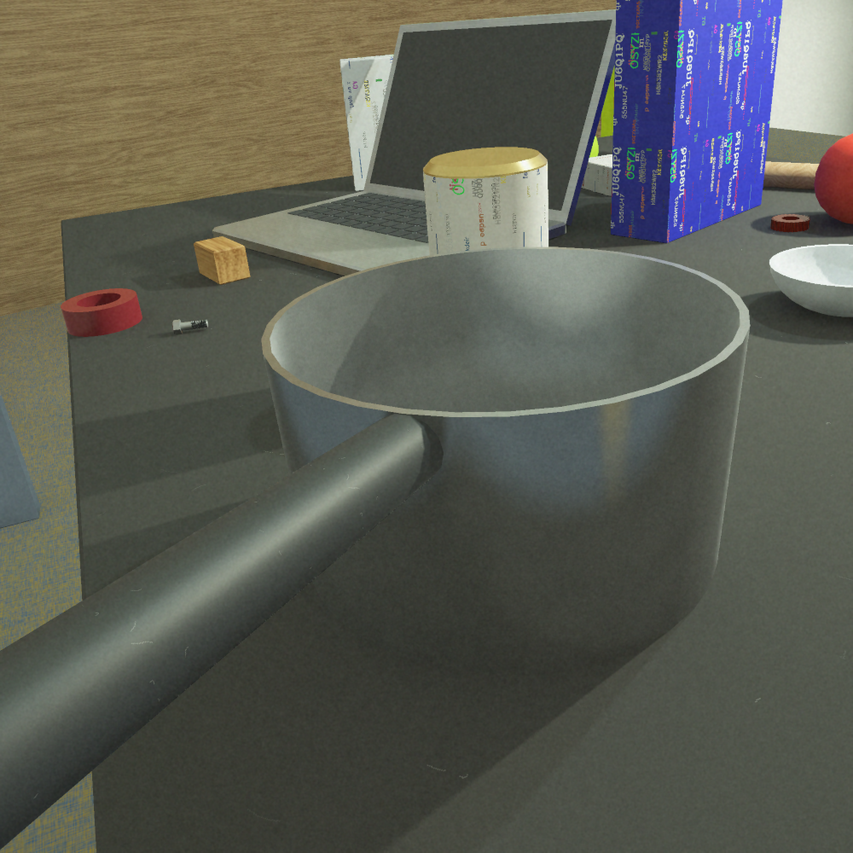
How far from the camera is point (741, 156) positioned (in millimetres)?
734

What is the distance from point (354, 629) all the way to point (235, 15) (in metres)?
3.87

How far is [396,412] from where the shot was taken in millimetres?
225

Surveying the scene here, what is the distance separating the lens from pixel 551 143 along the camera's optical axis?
75.3cm

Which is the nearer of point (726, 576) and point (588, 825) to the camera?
point (588, 825)

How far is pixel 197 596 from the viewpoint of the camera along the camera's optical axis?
13.5 cm

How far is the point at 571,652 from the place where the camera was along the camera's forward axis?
0.854ft

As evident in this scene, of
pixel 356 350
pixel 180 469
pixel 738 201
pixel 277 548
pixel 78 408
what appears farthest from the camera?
pixel 738 201

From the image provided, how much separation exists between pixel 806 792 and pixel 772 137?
6.39 metres

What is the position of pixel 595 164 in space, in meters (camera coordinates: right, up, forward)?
(0.184, 0.285, 0.881)

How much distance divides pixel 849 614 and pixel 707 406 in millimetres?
98

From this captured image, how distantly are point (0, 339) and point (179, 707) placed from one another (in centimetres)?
330.3

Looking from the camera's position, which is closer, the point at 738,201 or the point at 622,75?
the point at 622,75

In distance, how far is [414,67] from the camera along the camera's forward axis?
0.89 meters

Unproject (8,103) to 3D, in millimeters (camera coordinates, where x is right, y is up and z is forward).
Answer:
(-1636, 1263, 3178)

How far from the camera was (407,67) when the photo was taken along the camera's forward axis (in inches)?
35.47

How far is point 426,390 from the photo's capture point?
0.39m

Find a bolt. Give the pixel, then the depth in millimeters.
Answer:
(188, 326), 583 millimeters
